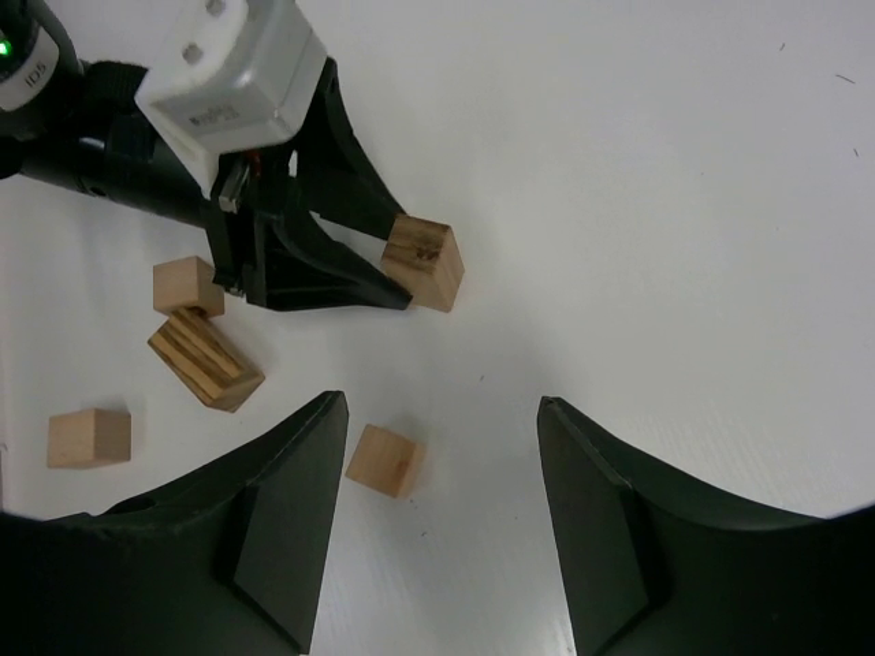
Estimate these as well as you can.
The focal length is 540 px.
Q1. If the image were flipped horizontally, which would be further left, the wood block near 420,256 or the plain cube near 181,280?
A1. the wood block

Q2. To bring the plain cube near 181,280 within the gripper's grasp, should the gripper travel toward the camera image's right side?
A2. no

